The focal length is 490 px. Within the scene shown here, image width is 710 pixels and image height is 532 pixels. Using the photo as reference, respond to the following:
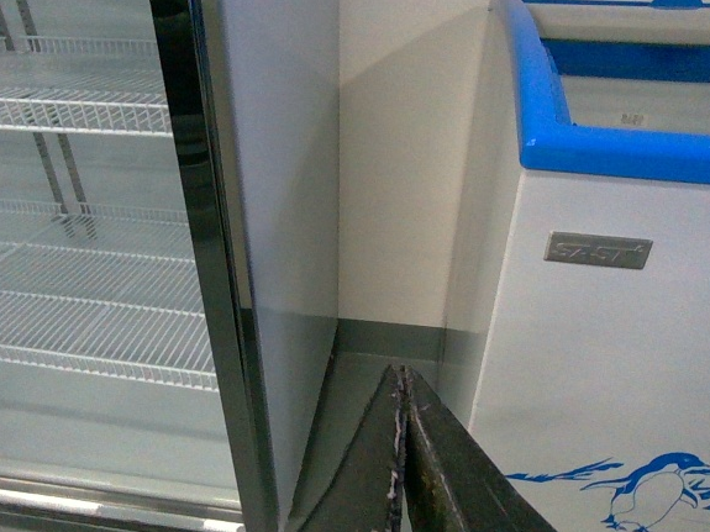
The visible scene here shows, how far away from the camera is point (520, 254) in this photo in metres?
0.37

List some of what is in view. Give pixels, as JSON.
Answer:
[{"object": "grey cabinet", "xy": [273, 222]}]

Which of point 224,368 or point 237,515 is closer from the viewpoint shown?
point 224,368

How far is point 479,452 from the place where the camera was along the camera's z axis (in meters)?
0.07

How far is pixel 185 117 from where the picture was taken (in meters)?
0.35

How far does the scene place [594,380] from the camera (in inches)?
16.48

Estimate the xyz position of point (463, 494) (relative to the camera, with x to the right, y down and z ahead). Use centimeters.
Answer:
(1.5, 3.1, 6.5)

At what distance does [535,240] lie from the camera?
0.36m

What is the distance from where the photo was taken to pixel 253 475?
58.0cm

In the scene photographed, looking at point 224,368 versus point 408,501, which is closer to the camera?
point 408,501

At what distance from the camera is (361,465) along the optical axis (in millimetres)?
70

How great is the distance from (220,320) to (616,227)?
1.113 ft

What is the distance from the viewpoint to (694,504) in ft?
1.61

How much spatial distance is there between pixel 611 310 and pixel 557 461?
18.5 cm

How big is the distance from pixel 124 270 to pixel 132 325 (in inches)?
6.04

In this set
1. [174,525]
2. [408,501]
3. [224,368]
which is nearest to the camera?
[408,501]

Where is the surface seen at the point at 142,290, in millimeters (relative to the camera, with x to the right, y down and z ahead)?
(-331, 39, 764)

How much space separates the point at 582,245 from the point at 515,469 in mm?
258
